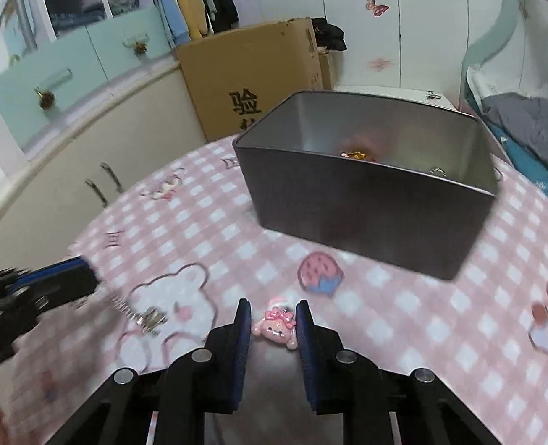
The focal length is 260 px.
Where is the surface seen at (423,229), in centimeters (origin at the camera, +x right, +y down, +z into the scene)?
(7.2, 0.2, 11.1)

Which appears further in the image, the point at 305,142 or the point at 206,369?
the point at 305,142

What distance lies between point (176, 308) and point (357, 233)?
11.9 cm

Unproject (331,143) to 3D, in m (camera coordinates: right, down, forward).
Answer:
(0.048, -0.067, 0.208)

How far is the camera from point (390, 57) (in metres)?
1.102

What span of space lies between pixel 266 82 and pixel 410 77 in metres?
0.932

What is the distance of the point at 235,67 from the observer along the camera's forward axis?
0.751 m

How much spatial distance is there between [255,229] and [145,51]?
944mm

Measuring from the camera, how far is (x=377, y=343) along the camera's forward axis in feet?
0.371

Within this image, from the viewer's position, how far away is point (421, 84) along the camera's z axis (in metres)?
1.138

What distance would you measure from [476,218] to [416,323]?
2.47 inches

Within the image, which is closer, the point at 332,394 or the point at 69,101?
the point at 332,394

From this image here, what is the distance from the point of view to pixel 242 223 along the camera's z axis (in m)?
0.192

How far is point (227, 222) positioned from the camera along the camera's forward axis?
0.648 ft

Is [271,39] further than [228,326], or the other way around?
[271,39]

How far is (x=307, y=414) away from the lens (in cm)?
9.6

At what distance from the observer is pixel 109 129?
1.974 feet
